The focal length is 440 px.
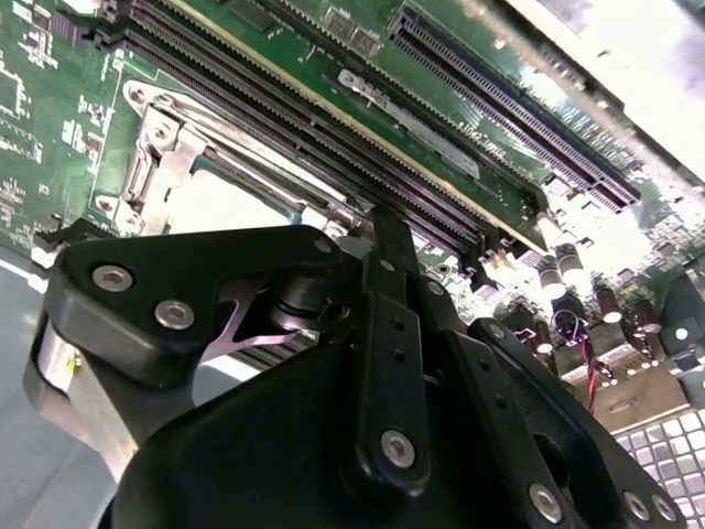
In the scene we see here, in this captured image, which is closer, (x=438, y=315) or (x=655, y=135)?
(x=655, y=135)

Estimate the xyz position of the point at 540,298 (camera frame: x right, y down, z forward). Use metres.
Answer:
(0.077, 0.015, 0.177)

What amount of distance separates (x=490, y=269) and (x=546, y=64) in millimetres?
66

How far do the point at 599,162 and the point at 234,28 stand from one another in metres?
0.109

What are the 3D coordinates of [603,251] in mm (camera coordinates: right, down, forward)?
(92, -3, 158)

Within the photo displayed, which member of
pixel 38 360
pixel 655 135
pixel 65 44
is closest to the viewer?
pixel 655 135

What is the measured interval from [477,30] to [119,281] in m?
0.108

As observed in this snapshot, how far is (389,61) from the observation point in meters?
0.126

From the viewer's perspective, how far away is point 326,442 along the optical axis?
69 mm

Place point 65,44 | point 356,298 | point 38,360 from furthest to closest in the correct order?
point 65,44, point 356,298, point 38,360

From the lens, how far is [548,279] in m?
0.163

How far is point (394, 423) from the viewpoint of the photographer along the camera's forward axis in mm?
68

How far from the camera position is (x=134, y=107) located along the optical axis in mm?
147

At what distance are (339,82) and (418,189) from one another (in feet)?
0.161

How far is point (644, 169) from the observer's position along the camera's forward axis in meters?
0.135

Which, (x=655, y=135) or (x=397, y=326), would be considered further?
(x=397, y=326)

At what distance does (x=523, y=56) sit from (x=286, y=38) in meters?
0.064

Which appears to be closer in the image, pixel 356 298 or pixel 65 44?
pixel 356 298

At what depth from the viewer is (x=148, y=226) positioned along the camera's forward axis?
0.176 metres

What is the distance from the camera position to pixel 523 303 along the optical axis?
18.1cm

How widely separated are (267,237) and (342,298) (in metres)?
0.024

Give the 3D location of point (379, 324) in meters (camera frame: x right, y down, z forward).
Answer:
(0.006, 0.013, 0.090)

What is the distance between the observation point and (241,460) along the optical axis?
0.060 m
